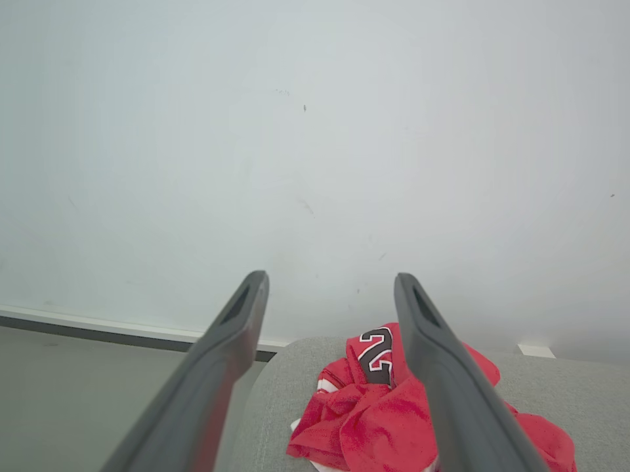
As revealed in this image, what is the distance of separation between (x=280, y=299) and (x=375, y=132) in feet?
1.28

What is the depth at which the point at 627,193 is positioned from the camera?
52.3 centimetres

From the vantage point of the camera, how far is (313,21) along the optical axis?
0.45 m

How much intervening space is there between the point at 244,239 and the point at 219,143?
0.584 feet

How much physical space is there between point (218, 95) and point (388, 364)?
44.4 cm

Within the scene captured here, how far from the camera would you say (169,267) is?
0.67 meters

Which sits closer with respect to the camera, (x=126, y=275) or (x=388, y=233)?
(x=388, y=233)

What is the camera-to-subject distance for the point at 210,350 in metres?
0.08

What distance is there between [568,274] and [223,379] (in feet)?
2.51

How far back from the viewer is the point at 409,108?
1.607ft

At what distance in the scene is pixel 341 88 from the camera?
485mm

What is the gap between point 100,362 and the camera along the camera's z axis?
2.416 feet

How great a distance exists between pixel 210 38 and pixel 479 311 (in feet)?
2.31

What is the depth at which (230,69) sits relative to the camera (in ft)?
1.58

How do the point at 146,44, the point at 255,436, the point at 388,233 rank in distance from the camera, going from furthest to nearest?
1. the point at 388,233
2. the point at 146,44
3. the point at 255,436

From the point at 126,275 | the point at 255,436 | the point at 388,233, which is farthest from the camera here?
the point at 126,275

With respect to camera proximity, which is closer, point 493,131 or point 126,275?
point 493,131

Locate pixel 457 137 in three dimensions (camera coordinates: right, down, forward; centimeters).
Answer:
(22.3, -15.5, 50.5)

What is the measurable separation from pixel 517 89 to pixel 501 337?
1.784 feet

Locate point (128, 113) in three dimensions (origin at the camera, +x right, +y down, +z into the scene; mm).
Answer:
(-288, -190, 524)

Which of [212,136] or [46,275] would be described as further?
[46,275]

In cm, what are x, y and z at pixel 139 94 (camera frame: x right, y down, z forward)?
(-26.3, -21.2, 50.9)

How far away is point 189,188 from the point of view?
0.58 meters
